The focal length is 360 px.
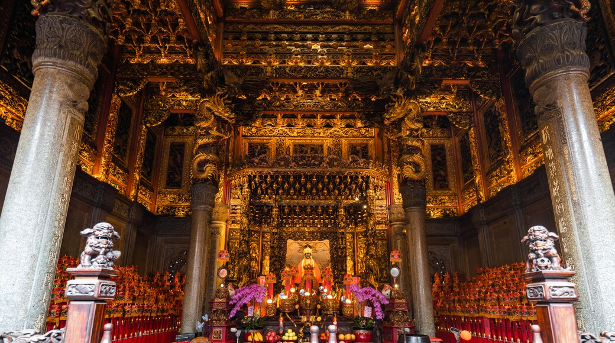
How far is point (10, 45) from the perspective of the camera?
6371mm

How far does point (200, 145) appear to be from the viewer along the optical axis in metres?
8.63

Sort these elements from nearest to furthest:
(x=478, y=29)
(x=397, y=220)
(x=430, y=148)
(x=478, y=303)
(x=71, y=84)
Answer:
(x=71, y=84) → (x=478, y=303) → (x=478, y=29) → (x=397, y=220) → (x=430, y=148)

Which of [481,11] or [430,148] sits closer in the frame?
[481,11]

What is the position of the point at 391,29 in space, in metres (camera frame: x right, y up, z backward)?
(2.20, 3.69, -9.46)

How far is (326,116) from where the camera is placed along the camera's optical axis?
12.6m

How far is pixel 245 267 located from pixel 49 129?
25.8 ft

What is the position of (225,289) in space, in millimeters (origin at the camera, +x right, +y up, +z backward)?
(-1873, -2679, -8234)

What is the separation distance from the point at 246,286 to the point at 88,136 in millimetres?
5414

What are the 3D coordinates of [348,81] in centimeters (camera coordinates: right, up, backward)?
(101, 224, -905)

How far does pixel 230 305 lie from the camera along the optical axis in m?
8.51

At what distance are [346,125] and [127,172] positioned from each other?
705 cm

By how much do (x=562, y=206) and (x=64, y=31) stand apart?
5.63 meters

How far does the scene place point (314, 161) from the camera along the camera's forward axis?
35.2 ft

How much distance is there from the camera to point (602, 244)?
11.3ft

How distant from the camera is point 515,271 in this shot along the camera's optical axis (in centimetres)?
700

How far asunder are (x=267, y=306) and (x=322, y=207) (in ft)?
11.6

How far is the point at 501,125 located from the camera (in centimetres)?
991

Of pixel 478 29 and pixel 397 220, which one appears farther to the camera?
pixel 397 220

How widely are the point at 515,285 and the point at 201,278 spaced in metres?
6.31

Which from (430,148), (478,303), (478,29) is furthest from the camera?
(430,148)

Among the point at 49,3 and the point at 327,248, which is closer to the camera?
the point at 49,3

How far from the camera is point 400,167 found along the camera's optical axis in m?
8.55
